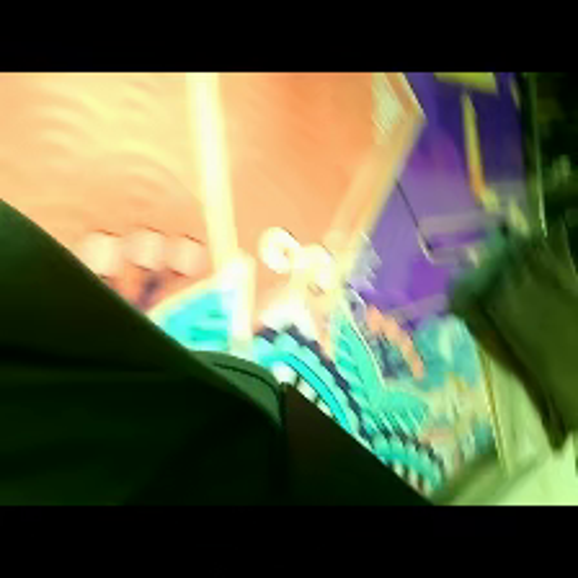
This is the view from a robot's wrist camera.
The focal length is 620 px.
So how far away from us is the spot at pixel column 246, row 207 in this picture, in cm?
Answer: 48.8 cm or so.
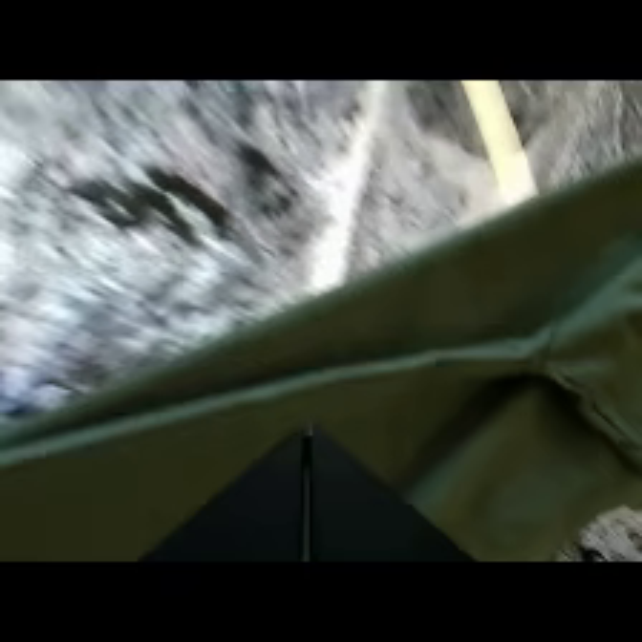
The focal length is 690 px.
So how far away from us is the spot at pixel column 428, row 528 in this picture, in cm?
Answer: 11.8 cm or so.
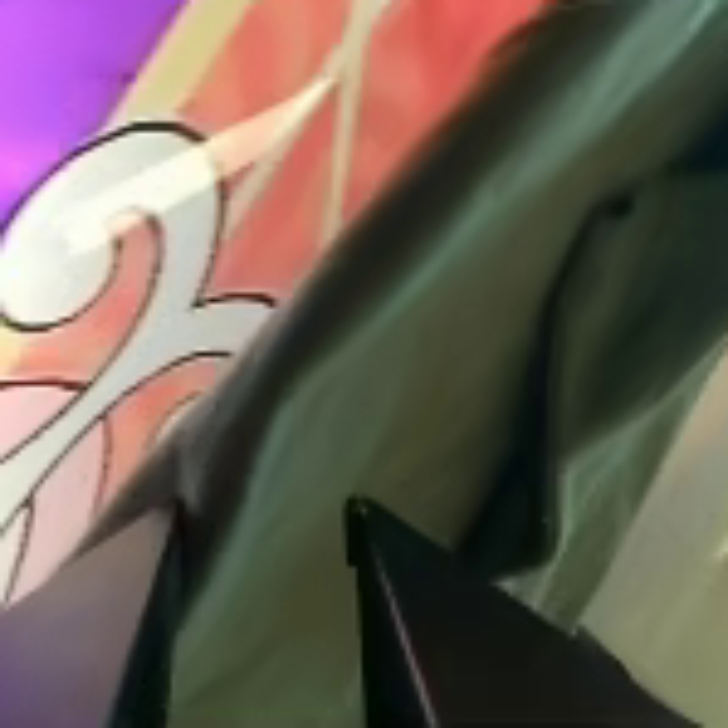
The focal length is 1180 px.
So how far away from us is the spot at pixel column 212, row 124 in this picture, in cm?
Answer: 16.8 cm or so.
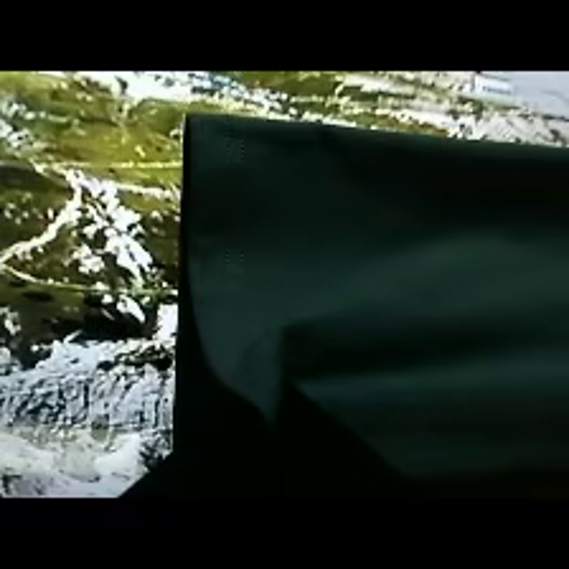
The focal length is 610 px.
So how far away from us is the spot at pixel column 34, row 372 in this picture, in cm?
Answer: 27.1 cm or so.
